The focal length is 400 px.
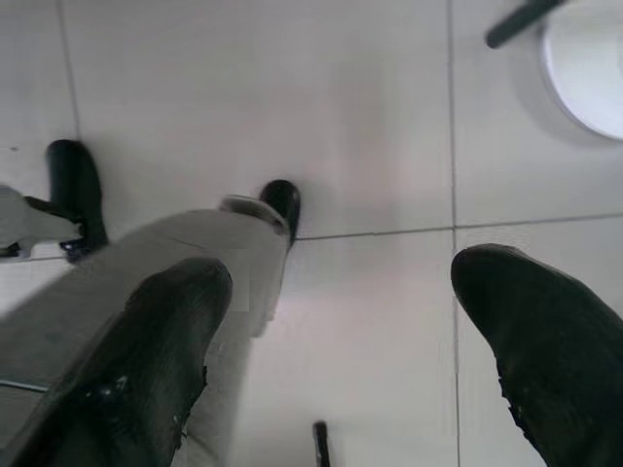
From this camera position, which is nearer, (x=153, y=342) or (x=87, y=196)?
(x=153, y=342)

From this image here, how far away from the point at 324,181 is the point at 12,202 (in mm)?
379

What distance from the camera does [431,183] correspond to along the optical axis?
56.3cm

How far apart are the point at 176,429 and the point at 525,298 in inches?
2.76

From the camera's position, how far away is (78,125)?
569 millimetres

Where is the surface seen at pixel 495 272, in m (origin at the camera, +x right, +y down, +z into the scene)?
(0.039, 0.010, 0.084)

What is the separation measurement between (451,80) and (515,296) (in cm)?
54.3

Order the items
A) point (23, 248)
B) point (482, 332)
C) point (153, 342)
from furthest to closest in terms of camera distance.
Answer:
1. point (23, 248)
2. point (482, 332)
3. point (153, 342)

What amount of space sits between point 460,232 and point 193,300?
22.46 inches

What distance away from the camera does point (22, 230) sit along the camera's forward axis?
0.467m

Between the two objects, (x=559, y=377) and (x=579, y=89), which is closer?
(x=559, y=377)

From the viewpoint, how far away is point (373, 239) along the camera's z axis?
60.6 centimetres

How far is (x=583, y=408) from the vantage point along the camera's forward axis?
2.43 inches

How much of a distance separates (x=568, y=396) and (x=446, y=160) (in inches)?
20.99

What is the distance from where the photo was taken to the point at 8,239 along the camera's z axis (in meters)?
0.440

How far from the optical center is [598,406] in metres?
0.059

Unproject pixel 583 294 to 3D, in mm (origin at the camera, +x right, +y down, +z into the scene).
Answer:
(47, 11, 68)

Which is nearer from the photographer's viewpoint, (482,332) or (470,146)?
(482,332)

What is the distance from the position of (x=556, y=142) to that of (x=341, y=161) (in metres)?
0.310

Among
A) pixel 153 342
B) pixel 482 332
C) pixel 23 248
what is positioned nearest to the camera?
pixel 153 342

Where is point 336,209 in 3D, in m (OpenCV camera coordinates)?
(0.035, -0.026, 0.567)

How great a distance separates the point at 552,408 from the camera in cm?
6.8

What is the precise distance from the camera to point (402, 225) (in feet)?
1.863
